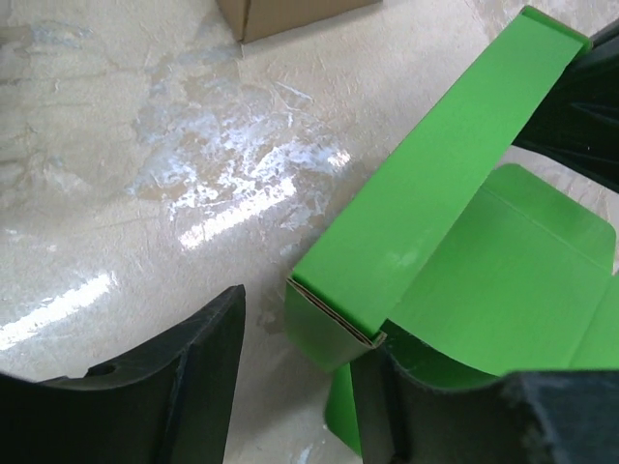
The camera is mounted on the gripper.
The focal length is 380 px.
Input: Which of these is closer to the viewer: the point at (574, 157) or the point at (210, 64)?
Output: The point at (574, 157).
Input: Which of these is closer to the viewer: the point at (160, 138) or the point at (384, 67)?
Output: The point at (160, 138).
Input: Which of these is closer to the viewer: the point at (382, 449) or the point at (184, 278)?
Output: The point at (382, 449).
Input: How far away from the viewer does the point at (483, 90) sit (metres)?
Output: 0.113 metres.
